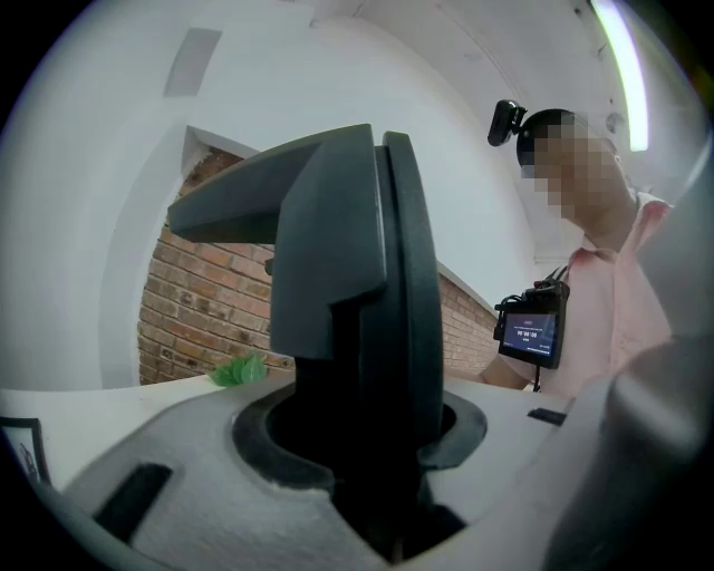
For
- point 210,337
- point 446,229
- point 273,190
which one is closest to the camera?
point 273,190

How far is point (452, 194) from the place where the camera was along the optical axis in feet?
2.52

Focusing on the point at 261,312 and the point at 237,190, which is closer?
the point at 237,190

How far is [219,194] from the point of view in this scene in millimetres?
88

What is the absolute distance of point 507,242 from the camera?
1252mm

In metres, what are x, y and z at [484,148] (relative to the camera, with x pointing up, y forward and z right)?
(1.169, 0.988, 1.085)

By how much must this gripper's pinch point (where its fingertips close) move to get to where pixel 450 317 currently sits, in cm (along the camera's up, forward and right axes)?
(-17.5, 99.3, 65.4)

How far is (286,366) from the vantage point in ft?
1.99

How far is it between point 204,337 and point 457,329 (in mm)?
1518

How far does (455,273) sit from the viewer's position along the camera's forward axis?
2.771 ft

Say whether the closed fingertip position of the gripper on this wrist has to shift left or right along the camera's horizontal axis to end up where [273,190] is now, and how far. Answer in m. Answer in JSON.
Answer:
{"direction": "left", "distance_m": 0.052}

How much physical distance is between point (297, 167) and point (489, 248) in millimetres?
1404

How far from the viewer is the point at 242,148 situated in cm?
37.0

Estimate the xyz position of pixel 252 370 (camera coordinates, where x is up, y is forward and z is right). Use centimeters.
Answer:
(-22.9, 37.9, -28.0)

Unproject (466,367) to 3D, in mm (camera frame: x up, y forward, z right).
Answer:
(-802, 1375, 1066)

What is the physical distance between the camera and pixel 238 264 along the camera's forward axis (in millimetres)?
505

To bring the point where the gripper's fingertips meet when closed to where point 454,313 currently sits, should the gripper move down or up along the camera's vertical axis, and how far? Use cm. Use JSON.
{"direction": "down", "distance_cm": 15.6}

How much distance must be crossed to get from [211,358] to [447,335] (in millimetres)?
1357

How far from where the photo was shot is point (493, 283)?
1146 millimetres

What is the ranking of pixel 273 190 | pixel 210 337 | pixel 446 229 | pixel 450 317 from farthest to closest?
pixel 450 317 → pixel 446 229 → pixel 210 337 → pixel 273 190

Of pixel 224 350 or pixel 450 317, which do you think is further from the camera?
pixel 450 317

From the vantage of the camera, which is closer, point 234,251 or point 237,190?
point 237,190

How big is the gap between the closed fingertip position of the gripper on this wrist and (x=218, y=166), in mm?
773

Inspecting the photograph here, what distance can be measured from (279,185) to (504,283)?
6.232ft

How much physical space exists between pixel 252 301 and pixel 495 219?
1.69m

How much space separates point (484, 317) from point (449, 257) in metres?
1.12

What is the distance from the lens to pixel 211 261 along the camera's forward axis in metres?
0.46
